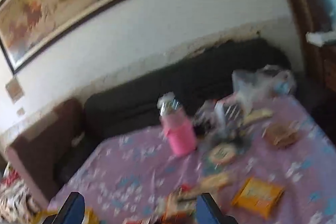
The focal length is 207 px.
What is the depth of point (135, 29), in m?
1.68
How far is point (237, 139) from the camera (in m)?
0.57
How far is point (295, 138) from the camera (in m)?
0.43
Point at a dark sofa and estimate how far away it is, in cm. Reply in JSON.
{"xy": [150, 99], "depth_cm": 172.6}
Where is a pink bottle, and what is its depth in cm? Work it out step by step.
Position in the image: (179, 134)
Endpoints: (161, 96), (190, 153)
Span in pixels = sqrt((190 - 161)^2 + (153 - 96)^2) = 64 px
Actual span ≈ 19.8 cm
Depth = focal length * actual span / span in pixels = 207 * 19.8 / 64 = 64.0 cm
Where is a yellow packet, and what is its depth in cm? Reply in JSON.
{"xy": [258, 198], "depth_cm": 36.0}
